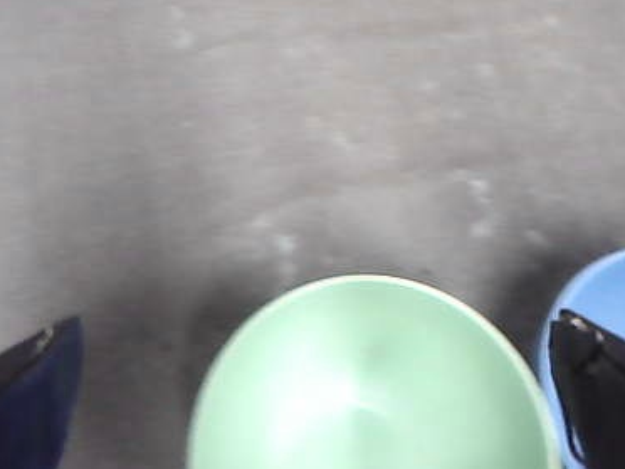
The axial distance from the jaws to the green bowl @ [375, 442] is 19 centimeters.
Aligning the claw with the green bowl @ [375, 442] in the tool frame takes 3 centimeters to the right and 18 centimeters down.
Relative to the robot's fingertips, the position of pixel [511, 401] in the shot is lower.
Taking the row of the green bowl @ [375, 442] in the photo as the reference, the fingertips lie above it.
